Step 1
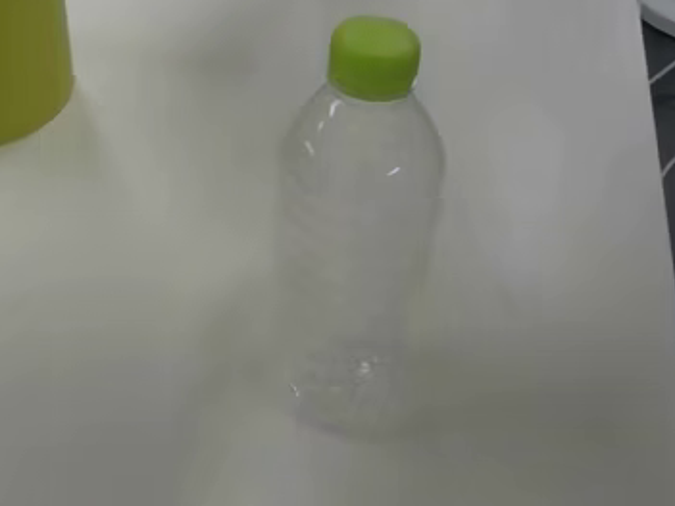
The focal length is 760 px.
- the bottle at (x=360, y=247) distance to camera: 29 centimeters
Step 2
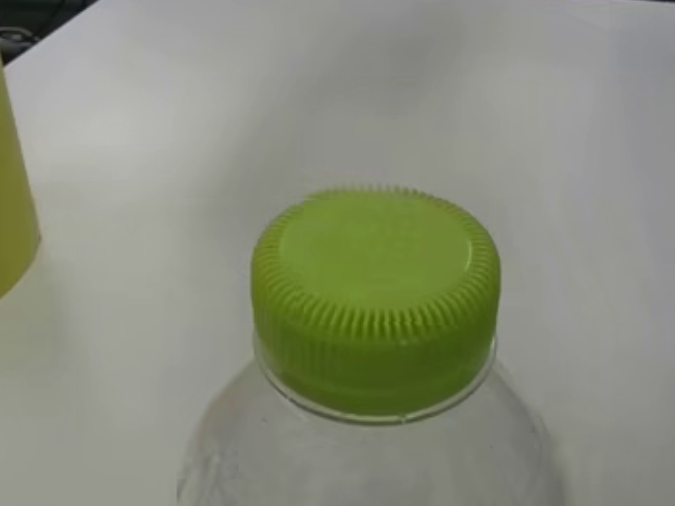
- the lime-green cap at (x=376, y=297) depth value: 8 centimeters
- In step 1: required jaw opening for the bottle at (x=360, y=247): 6 centimeters
